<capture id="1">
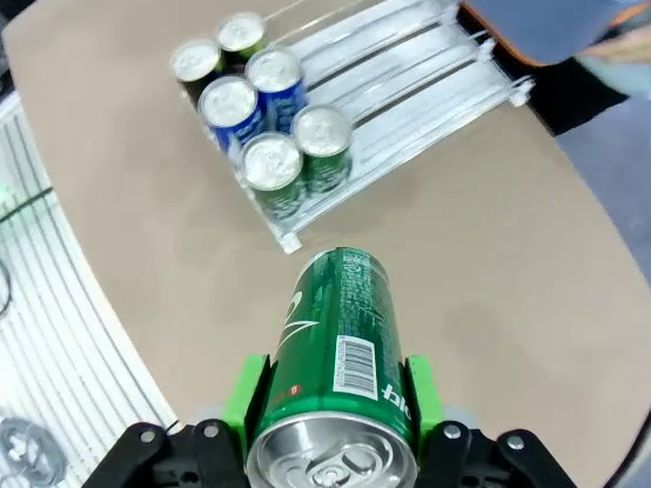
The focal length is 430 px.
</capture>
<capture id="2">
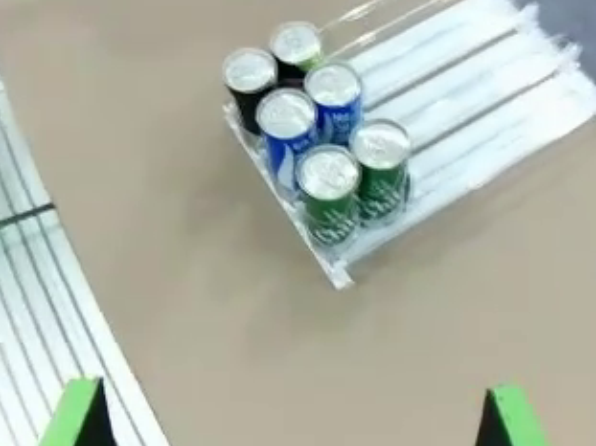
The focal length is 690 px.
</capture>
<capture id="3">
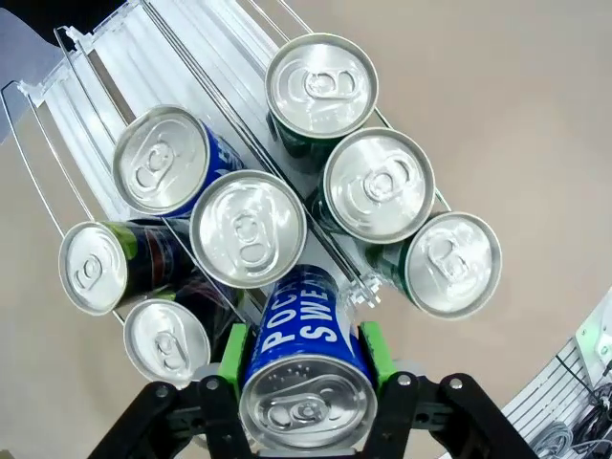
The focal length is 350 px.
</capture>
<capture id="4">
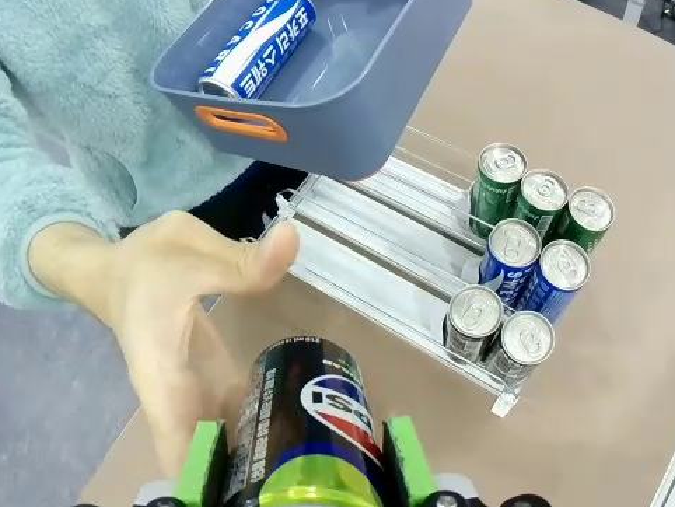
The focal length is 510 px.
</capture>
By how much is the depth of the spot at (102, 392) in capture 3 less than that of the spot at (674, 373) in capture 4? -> 21.9 cm.
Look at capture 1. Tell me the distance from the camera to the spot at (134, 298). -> Around 46.8 cm.
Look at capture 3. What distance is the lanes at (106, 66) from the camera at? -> Around 27.2 cm.
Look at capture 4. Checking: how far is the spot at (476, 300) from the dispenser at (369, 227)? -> Around 21.8 cm.
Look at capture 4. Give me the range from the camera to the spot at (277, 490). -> Around 10.3 cm.
